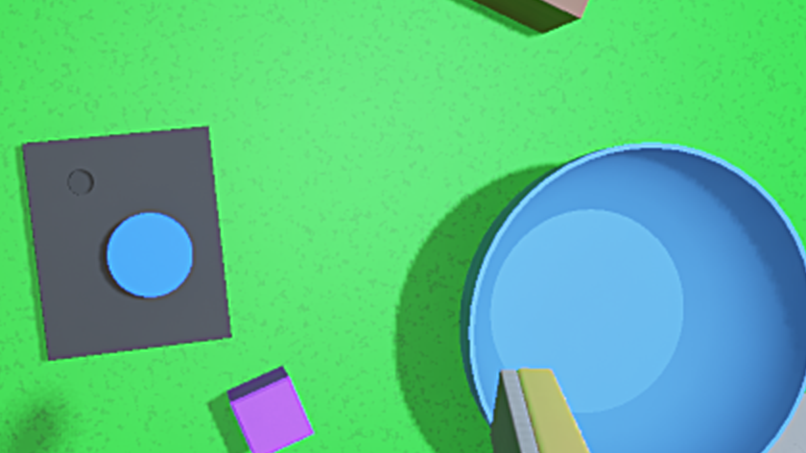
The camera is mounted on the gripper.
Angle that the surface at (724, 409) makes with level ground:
65°
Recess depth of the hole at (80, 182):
0.4 cm
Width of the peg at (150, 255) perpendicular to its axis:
3.0 cm
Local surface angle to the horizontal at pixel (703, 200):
63°
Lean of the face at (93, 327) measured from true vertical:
90°
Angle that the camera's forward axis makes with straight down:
14°
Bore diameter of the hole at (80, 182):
0.9 cm
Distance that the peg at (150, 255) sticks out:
0.9 cm
